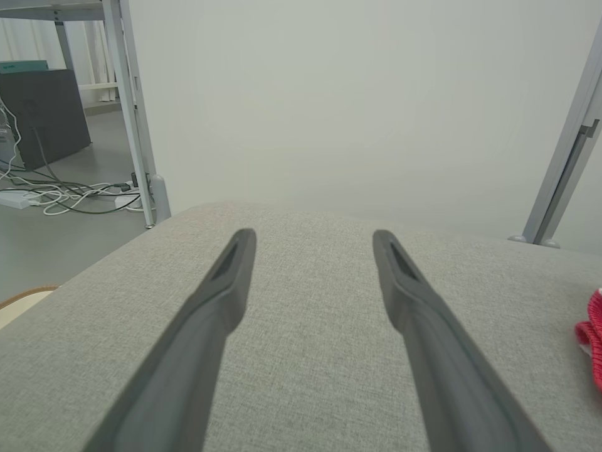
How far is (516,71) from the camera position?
1.705 ft

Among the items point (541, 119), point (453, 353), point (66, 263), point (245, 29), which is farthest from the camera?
point (66, 263)

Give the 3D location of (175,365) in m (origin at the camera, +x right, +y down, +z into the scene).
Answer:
(-0.025, 0.028, 0.063)

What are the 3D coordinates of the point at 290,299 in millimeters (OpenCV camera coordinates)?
(-9, 67, 284)

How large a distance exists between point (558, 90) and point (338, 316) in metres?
0.594

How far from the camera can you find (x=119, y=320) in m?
0.272

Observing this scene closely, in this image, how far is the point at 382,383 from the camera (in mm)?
210

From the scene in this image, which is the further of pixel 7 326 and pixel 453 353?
pixel 7 326

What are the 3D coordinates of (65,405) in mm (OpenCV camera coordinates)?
(-153, 117, 208)

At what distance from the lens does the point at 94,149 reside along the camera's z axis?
1930mm

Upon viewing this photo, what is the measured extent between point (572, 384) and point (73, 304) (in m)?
0.414

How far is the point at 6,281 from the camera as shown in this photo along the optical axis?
0.900m

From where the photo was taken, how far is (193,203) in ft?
3.008

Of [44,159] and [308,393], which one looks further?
[44,159]

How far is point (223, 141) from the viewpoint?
0.791m

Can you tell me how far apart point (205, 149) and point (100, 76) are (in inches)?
112.74

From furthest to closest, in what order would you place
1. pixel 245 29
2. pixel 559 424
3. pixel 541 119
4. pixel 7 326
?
pixel 245 29 → pixel 541 119 → pixel 7 326 → pixel 559 424

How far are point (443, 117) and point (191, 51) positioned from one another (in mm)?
577

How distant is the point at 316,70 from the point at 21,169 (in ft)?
5.349

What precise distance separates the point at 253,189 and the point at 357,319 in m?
0.618

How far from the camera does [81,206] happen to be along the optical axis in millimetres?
1272

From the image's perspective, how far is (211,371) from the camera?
6.9cm

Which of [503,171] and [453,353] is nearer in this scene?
[453,353]
